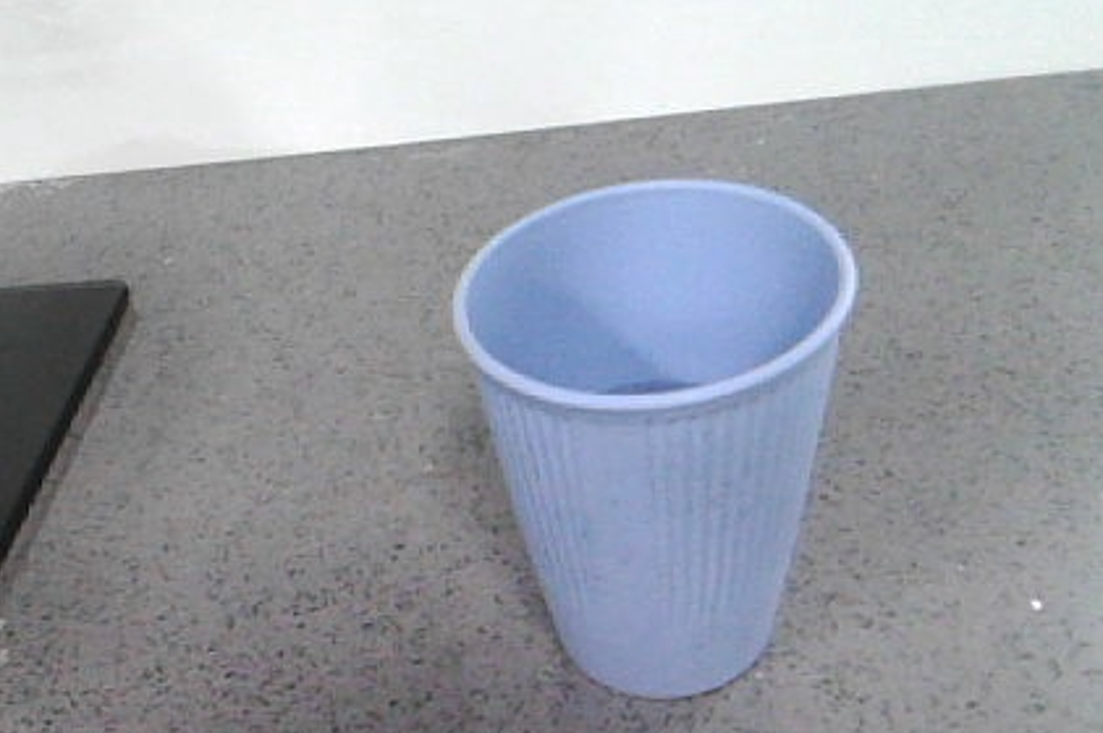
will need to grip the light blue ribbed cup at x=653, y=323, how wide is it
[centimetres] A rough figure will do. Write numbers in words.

Seven centimetres.

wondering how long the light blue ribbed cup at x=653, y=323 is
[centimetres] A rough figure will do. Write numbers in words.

Twelve centimetres.

